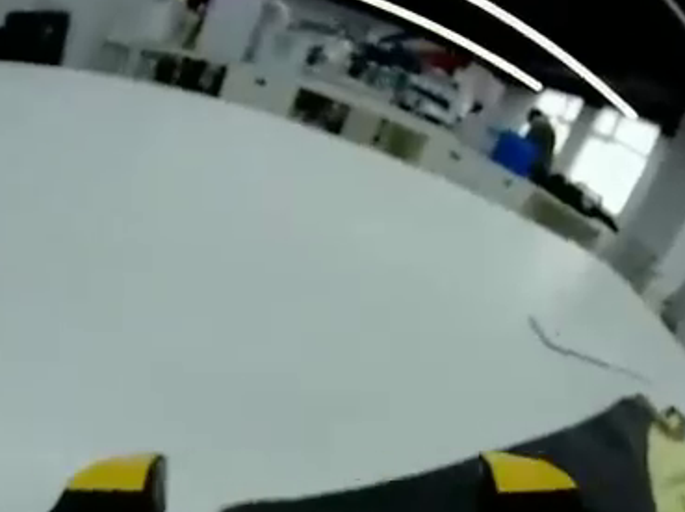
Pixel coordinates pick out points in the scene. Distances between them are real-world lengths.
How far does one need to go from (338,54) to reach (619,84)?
3.917 m

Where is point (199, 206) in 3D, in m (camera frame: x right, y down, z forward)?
(-0.127, -0.046, 0.336)

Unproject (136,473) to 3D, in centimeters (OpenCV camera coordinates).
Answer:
(-5.3, 5.6, 8.1)

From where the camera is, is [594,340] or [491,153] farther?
[491,153]

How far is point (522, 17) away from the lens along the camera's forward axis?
4.158 metres

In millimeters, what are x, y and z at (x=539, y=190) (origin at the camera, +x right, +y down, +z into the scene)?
(1265, -444, 2295)

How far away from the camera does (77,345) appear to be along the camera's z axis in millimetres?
160

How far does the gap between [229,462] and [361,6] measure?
20.946ft

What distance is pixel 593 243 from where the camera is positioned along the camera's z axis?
7.901 ft

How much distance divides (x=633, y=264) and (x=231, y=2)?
2.896m

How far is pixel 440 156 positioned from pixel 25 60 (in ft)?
7.584

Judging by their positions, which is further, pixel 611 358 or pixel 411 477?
pixel 611 358

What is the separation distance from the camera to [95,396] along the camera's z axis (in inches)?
5.65

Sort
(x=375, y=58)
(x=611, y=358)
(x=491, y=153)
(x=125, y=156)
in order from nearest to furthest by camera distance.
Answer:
(x=125, y=156) < (x=611, y=358) < (x=491, y=153) < (x=375, y=58)

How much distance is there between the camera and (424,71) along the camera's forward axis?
5561mm

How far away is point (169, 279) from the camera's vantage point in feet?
0.774

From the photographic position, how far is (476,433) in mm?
220

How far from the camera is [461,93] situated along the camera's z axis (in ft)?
17.754

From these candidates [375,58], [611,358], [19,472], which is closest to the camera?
[19,472]

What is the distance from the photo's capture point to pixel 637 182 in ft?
12.121

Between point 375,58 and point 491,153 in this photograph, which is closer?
point 491,153

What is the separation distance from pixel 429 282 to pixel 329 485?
25.6 cm

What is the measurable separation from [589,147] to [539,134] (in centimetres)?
136.4
